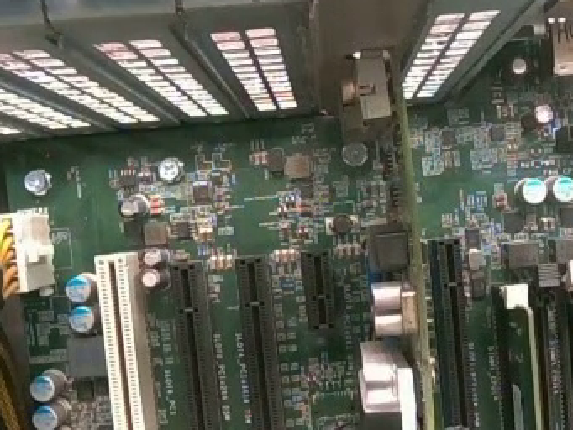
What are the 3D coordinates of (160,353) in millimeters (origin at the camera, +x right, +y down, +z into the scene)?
(-40, 44, 216)

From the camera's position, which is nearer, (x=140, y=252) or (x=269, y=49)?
(x=269, y=49)

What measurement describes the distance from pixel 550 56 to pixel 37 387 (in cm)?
19.0

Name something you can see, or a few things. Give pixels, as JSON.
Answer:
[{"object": "gpu", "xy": [389, 425]}]

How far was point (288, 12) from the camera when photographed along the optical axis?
11.2 centimetres

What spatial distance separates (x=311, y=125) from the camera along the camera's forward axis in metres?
0.214

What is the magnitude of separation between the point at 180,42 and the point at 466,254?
12.2 centimetres

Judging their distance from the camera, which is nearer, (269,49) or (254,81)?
(269,49)

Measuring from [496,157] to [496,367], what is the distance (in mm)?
68

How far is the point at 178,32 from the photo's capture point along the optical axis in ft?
0.388

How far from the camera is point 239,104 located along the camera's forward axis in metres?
0.189

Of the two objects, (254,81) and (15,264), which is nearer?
(254,81)

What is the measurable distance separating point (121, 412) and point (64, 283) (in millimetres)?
45

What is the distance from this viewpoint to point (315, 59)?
5.53 inches

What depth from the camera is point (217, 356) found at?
215 mm

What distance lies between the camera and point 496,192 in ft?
0.685

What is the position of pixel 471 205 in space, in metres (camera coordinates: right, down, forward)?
(0.060, -0.003, 0.209)

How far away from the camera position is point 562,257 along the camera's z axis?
0.203 metres
